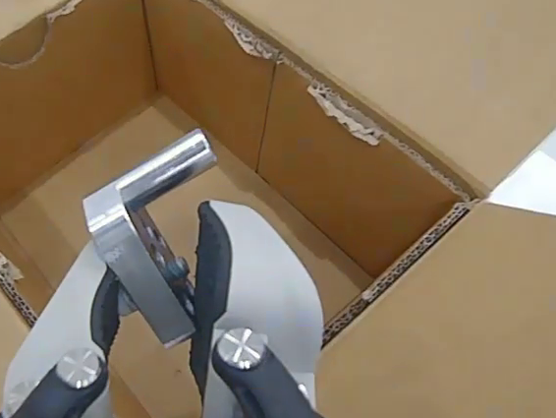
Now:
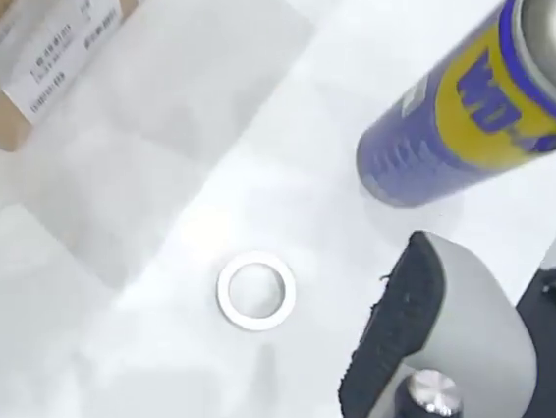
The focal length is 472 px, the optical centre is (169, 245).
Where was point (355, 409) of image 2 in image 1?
on the gripper
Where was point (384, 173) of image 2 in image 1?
out of view
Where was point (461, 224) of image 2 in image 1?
out of view
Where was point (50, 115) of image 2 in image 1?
out of view
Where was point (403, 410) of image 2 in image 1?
on the gripper
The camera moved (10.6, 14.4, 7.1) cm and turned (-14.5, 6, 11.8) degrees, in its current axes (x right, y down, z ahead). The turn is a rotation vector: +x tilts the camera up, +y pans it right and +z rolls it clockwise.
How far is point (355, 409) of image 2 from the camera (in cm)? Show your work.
Match in image 1: it moves with the camera, so can't triangulate
Depth ≈ 9.3 cm
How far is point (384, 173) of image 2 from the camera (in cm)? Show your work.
Match in image 1: out of view, so can't triangulate
Depth ≈ 27.9 cm
